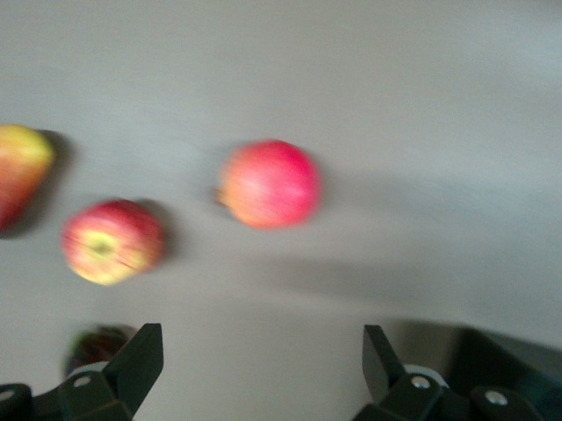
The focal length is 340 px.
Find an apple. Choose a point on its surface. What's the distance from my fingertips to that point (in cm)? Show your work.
Where the fingertips would meet: at (262, 342), depth ≈ 16.4 cm
Apple: at (111, 241), depth ≈ 26.6 cm
Ahead = object depth − fingertip depth = 26.6 − 16.4 = 10.2 cm
Right of the fingertips ≈ -12.5 cm
Down from the fingertips ≈ -4.1 cm
Distance = √(ahead² + right² + down²) = √(10.2² + (-12.5)² + (-4.1)²) = 16.6 cm
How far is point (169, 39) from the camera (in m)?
0.304
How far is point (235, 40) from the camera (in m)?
0.305
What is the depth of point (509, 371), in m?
0.263
